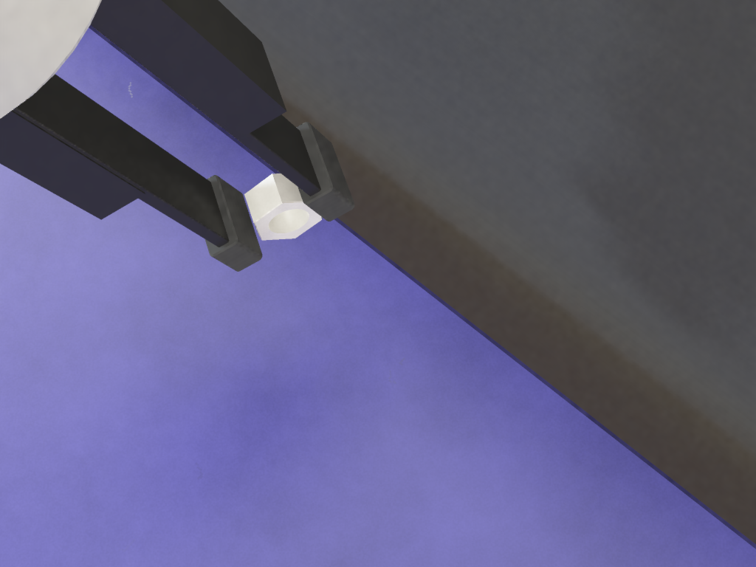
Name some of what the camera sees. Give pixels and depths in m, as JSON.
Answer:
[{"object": "nut", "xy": [279, 209], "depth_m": 0.330}]

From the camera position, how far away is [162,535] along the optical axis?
390 mm

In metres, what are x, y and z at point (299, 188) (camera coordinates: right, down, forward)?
(-0.022, -0.026, 0.321)

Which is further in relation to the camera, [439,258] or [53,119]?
[439,258]

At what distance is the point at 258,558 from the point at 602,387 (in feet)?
0.55

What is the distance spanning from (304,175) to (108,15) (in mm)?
87

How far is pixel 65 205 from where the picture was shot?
43.4 centimetres

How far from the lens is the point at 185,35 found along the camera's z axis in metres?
0.25

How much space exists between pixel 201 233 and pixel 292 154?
34mm

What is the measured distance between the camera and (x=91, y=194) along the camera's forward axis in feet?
0.93

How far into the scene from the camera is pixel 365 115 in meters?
0.43

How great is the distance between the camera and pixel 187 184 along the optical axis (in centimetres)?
31.7

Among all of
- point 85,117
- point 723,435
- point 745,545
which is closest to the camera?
point 85,117

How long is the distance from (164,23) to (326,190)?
0.09 meters

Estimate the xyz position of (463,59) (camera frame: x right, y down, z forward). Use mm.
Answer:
(26, -67, 349)

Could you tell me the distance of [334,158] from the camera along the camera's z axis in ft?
1.09

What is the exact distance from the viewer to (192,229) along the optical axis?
1.029 ft

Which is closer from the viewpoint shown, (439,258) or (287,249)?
(287,249)
